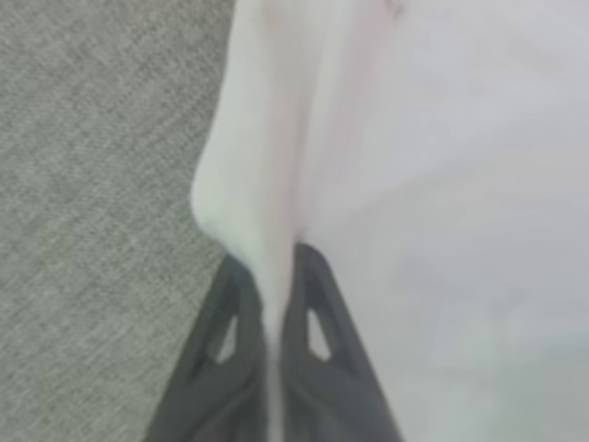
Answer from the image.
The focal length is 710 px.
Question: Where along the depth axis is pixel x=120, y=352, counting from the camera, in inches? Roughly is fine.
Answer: 6 inches.

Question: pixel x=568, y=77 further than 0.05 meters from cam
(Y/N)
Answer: Y.

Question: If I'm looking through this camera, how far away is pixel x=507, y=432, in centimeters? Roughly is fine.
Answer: 13 centimeters.

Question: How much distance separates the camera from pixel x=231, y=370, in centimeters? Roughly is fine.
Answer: 8 centimeters.

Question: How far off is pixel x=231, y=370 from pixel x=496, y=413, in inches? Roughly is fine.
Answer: 3 inches.

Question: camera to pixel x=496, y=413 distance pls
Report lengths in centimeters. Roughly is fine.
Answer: 13 centimeters.

